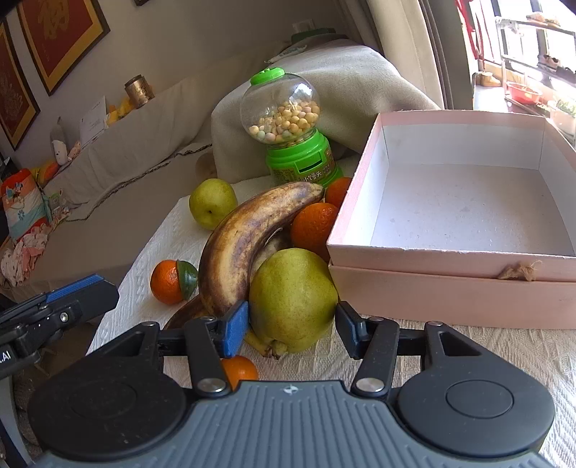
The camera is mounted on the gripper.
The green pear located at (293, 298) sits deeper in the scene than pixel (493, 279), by 4.4 centimetres.
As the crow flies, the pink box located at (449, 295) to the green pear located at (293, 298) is 8.7 centimetres.
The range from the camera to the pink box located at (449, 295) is 12.4 centimetres.
